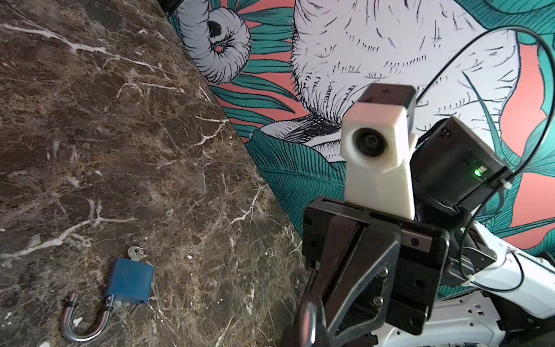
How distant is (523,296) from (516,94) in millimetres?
423

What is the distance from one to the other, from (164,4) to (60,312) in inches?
26.96

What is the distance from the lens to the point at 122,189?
378mm

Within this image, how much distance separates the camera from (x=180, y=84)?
23.15 inches

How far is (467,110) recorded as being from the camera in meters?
0.558

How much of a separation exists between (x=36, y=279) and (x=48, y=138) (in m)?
0.150

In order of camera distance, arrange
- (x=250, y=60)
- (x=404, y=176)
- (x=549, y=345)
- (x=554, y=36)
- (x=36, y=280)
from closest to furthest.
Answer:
(x=404, y=176)
(x=36, y=280)
(x=549, y=345)
(x=554, y=36)
(x=250, y=60)

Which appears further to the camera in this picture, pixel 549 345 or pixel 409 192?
pixel 549 345

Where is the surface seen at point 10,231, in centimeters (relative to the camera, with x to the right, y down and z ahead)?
(-24.5, 5.1, 27.3)

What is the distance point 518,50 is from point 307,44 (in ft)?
1.431

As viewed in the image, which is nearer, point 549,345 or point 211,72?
point 549,345

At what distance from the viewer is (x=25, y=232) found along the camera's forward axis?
28.0 cm

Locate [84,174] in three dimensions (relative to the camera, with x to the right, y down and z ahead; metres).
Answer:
(-0.230, 0.002, 0.349)

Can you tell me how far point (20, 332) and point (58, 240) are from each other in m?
0.081

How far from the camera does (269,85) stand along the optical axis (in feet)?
2.312

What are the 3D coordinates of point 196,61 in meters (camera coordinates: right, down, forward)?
(-0.212, -0.278, 0.760)

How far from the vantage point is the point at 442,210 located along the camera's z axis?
219mm

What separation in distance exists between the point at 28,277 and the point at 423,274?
1.110 ft

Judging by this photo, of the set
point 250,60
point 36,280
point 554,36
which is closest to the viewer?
point 36,280

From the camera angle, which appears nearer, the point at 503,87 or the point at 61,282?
the point at 61,282

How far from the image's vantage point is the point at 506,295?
291 mm

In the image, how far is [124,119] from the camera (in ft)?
1.432

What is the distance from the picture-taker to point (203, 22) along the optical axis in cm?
72.5
